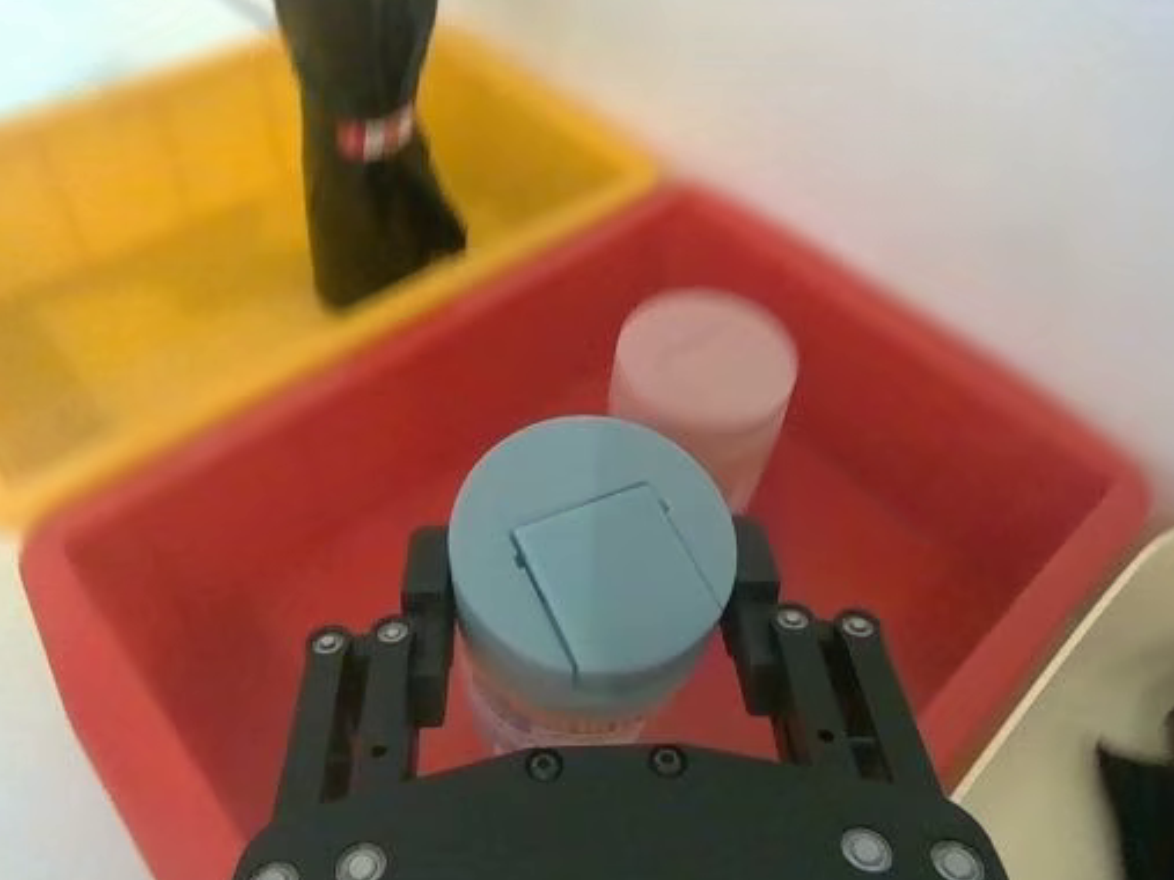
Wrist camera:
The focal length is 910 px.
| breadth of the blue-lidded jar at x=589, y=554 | 5 centimetres |
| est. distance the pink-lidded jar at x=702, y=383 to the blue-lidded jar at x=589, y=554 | 9 centimetres |
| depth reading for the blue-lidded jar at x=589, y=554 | 15 centimetres |
